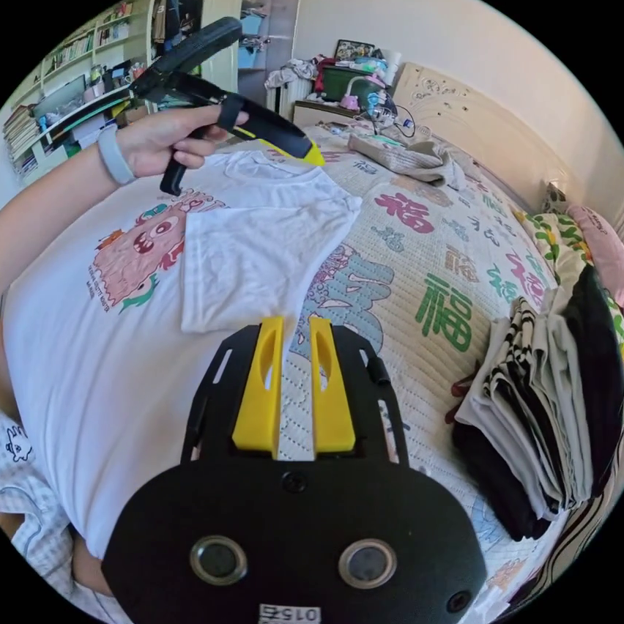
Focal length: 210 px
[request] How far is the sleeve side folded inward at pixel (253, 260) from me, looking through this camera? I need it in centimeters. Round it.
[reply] 23 cm
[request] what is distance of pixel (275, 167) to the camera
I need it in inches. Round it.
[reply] 14 in
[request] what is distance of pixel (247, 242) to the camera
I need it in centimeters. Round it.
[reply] 24 cm
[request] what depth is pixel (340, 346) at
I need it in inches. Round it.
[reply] 4 in
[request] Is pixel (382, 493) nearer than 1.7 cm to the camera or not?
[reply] no
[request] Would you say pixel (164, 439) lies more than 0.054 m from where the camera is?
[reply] yes
